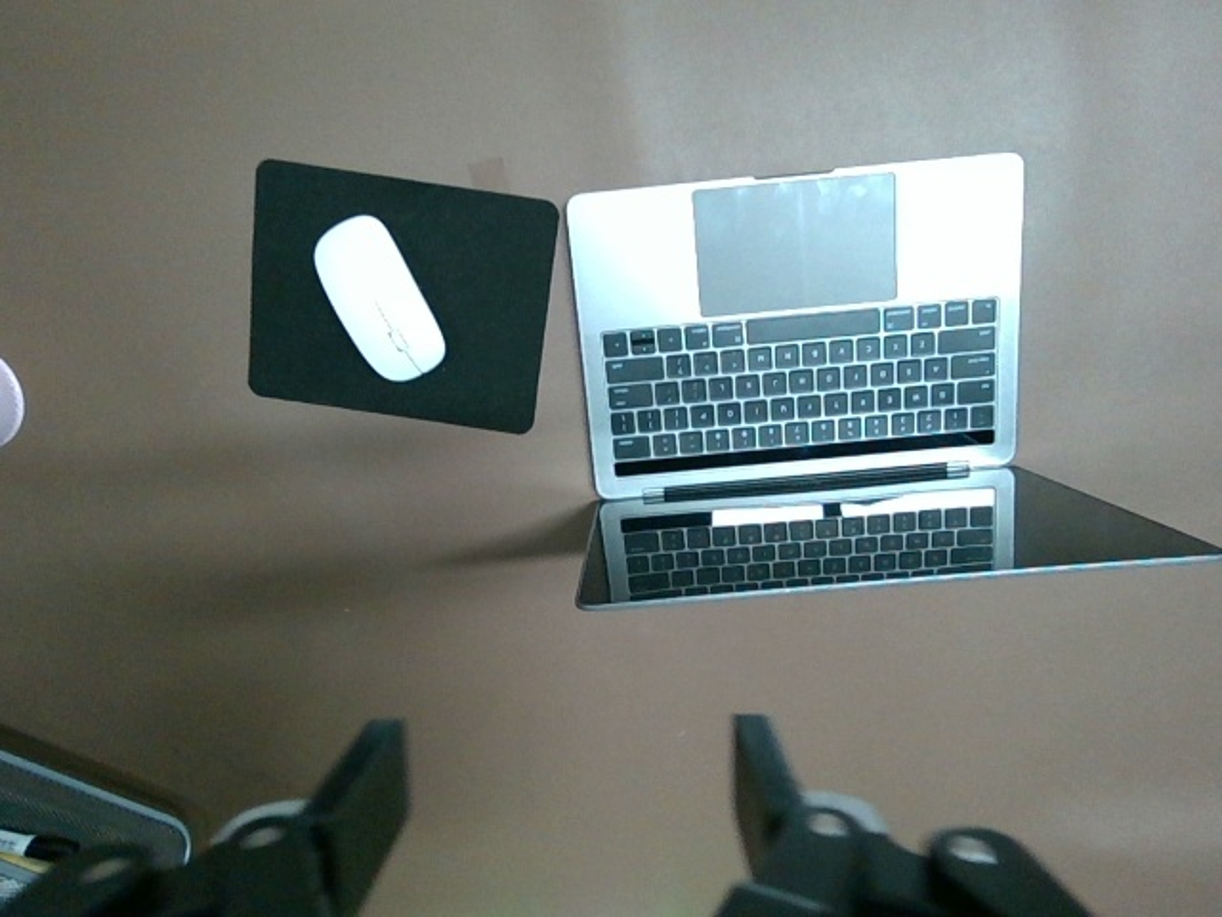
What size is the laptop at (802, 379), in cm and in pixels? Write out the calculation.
Physical span ~ 30.2 cm
Opposite edges: (586, 400), (1016, 360)
Span in the image = sqrt((1016 - 586)**2 + (400 - 360)**2) = 432 px
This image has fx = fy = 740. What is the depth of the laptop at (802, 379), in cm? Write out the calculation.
Depth = focal length * physical span / span in the image = 740 * 30.2 / 432 = 51.7 cm
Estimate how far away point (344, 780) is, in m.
0.127
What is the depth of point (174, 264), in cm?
51.0
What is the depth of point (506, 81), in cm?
48.1
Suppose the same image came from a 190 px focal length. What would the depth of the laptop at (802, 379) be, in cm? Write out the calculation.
Depth = focal length * physical span / span in the image = 190 * 30.2 / 432 = 13.3 cm
